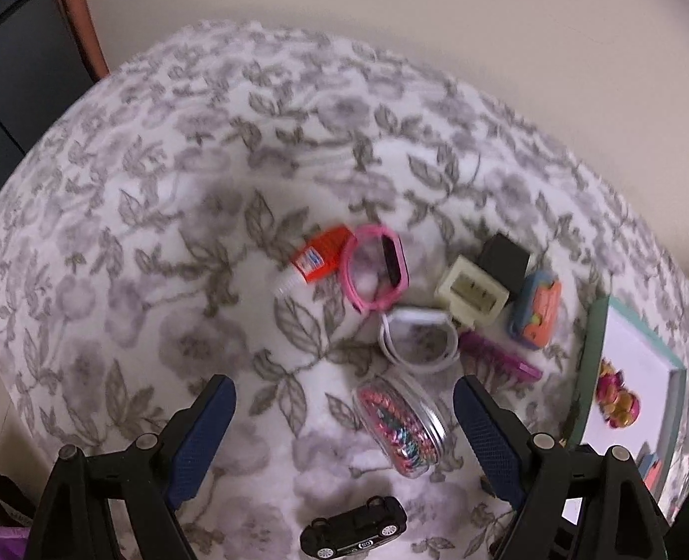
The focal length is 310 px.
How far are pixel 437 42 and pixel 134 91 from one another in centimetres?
47.7

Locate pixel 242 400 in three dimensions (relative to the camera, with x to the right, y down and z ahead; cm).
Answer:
(-7.4, 8.7, 20.1)

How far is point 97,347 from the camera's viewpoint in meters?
0.20

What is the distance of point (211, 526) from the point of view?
0.16m

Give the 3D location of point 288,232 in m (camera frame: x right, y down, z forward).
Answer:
(-0.047, -0.040, 0.252)

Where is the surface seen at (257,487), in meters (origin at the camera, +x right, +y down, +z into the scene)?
(-0.063, 0.148, 0.177)

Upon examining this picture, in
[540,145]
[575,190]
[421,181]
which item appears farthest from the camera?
[540,145]

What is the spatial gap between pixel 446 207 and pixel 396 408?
196 mm

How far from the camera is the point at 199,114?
1.012 ft

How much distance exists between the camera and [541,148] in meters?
0.33

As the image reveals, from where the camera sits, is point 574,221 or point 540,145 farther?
point 540,145

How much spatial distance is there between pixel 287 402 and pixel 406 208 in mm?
185

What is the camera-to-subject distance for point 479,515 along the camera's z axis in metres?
0.17

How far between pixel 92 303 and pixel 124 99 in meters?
0.35

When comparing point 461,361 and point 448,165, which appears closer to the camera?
point 461,361

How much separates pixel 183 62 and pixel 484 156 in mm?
489

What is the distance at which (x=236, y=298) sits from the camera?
22.9 cm

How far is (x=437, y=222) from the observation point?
0.26m

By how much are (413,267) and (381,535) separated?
20.4 centimetres

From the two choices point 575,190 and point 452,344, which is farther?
point 575,190

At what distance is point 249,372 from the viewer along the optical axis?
209 mm

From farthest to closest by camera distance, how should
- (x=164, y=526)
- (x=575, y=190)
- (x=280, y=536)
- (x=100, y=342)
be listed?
(x=575, y=190) > (x=100, y=342) > (x=280, y=536) > (x=164, y=526)

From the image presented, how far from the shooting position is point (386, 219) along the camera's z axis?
255mm
